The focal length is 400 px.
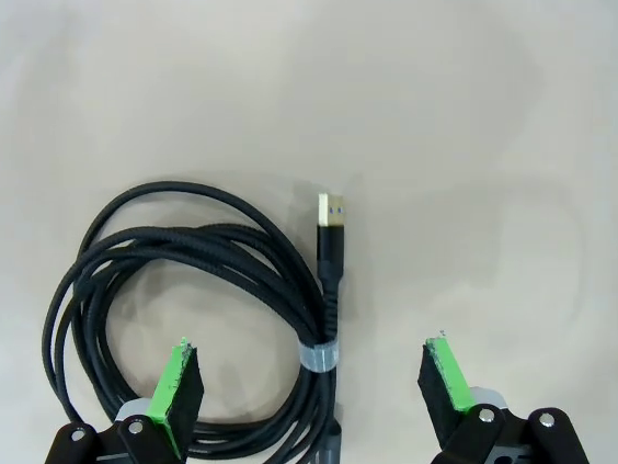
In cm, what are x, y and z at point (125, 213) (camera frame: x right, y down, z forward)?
(-8.3, -0.9, 16.7)

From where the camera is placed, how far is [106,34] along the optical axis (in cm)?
15.3

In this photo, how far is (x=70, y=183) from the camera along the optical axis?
16.4 cm

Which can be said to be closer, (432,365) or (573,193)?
(432,365)

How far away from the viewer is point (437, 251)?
17.3 cm

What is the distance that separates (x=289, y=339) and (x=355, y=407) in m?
0.050

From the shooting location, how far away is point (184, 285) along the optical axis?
174 mm

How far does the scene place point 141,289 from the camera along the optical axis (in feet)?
0.569

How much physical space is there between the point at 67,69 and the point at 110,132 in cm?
4.2

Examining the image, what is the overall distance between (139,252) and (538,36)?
8.17 inches

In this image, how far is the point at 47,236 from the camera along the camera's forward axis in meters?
0.168

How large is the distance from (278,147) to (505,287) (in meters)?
0.126

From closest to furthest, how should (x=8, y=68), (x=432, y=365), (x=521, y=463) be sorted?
1. (x=521, y=463)
2. (x=432, y=365)
3. (x=8, y=68)

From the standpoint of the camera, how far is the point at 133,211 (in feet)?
0.548

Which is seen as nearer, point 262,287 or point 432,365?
point 432,365

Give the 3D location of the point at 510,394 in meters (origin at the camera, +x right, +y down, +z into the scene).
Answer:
(0.111, 0.089, 0.187)

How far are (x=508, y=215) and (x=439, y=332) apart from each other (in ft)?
0.213

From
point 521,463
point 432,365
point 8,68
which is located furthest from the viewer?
point 8,68

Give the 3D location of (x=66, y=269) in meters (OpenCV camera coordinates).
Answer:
(-0.120, 0.017, 0.171)

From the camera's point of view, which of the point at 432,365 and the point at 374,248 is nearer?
the point at 432,365

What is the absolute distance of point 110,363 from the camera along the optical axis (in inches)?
6.89

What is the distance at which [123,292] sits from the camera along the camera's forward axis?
174 millimetres

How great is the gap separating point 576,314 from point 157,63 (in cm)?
24.6
